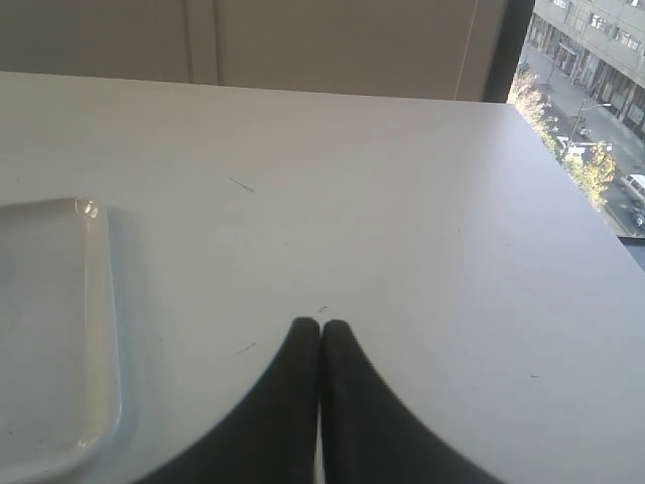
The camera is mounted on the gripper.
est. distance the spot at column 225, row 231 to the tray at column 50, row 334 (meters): 0.14
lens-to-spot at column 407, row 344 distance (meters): 0.32
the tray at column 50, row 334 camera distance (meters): 0.31
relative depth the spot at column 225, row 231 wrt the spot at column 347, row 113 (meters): -0.20
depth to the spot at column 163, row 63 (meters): 0.77
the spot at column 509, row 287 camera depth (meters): 0.36
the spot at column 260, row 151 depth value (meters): 0.52
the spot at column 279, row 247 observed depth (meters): 0.39
